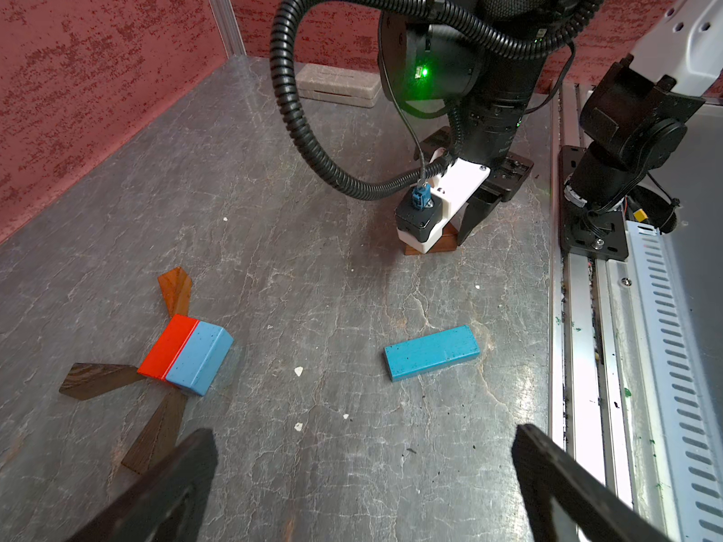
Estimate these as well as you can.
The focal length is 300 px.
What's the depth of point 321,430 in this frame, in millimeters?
278 millimeters
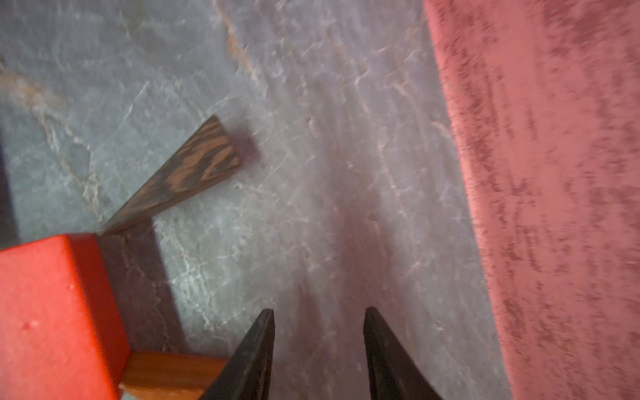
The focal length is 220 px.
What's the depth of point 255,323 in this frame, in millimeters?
83 millimeters
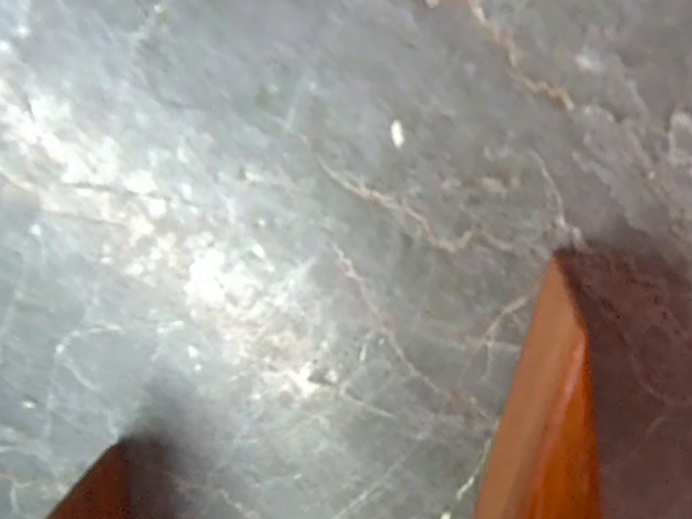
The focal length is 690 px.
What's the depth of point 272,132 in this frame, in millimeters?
101 millimeters
